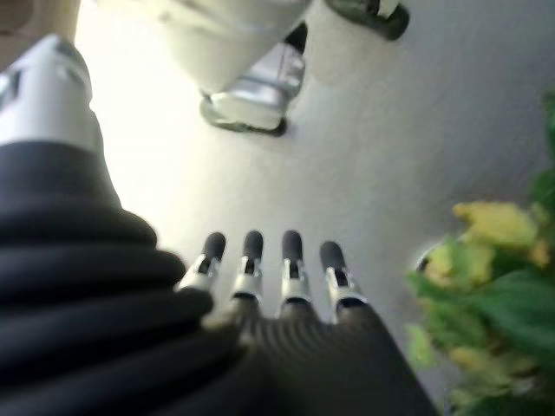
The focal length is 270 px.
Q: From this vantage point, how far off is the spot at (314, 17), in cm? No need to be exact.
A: 57 cm.
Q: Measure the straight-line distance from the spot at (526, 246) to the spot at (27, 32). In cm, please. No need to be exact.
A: Roughly 72 cm in a straight line.
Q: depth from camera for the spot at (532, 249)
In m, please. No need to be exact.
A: I'd estimate 0.36 m.
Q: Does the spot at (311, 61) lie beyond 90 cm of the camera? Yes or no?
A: No
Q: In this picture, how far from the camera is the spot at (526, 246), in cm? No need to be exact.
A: Close to 36 cm.
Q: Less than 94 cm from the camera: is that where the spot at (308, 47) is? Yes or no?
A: Yes
